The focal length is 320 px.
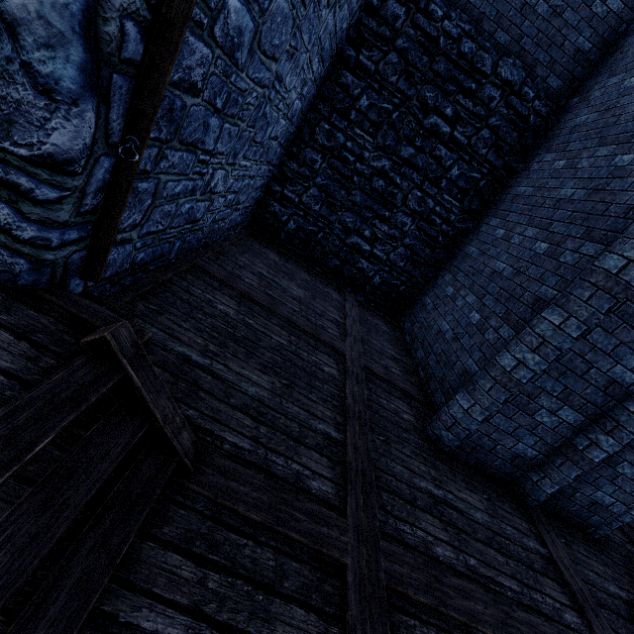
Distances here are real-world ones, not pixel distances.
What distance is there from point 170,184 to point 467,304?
540 centimetres

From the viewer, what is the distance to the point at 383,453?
3613 millimetres

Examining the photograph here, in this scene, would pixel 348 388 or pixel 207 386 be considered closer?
pixel 207 386

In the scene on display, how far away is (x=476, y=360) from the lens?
5039 mm

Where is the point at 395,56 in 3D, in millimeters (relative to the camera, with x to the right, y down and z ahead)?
(1631, -5387, 6566)

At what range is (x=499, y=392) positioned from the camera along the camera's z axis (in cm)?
400

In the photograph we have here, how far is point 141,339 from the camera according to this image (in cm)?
214

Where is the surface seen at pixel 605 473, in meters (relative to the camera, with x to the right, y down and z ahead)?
(3.98, 2.15, 4.37)

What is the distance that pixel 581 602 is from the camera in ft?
11.1

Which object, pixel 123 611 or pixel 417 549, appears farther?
pixel 417 549

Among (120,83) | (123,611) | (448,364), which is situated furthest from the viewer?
(448,364)

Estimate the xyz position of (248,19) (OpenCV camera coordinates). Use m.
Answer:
(-0.61, -2.65, 2.83)

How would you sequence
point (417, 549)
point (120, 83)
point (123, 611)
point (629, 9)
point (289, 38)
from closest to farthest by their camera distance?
1. point (123, 611)
2. point (120, 83)
3. point (417, 549)
4. point (289, 38)
5. point (629, 9)

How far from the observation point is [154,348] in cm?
292

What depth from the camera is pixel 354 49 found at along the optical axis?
6590mm

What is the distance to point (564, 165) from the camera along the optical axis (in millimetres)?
5797

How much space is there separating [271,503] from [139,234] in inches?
110

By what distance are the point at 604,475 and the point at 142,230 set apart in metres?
6.62

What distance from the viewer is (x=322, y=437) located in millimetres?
3225

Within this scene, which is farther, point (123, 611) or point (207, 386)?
point (207, 386)

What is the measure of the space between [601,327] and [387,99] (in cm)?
609

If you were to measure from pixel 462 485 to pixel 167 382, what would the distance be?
3.69 metres

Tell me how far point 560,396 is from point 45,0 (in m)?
5.47
